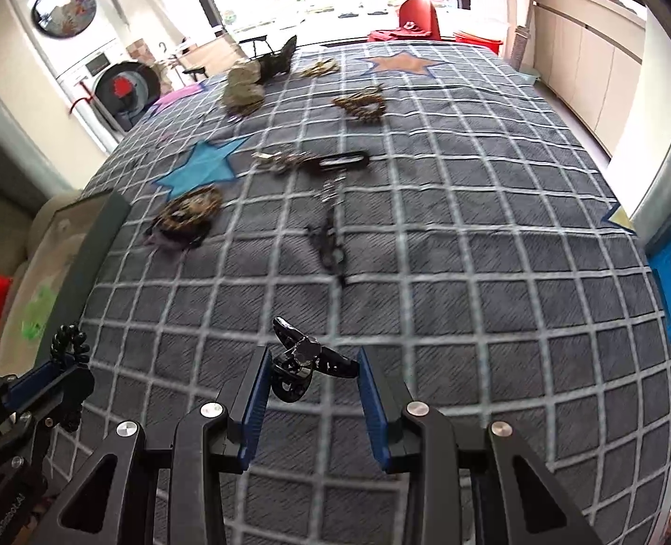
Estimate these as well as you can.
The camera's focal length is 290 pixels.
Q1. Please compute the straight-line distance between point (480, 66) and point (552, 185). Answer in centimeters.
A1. About 30.2cm apart.

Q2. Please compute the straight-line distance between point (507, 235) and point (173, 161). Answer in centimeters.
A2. About 37.3cm apart.

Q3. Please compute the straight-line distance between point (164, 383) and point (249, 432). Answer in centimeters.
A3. About 13.0cm apart.

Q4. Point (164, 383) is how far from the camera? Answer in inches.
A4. The depth is 6.4in.

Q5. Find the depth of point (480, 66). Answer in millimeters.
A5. I'd say 340mm.

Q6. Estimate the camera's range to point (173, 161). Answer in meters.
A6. It's about 0.312m away.

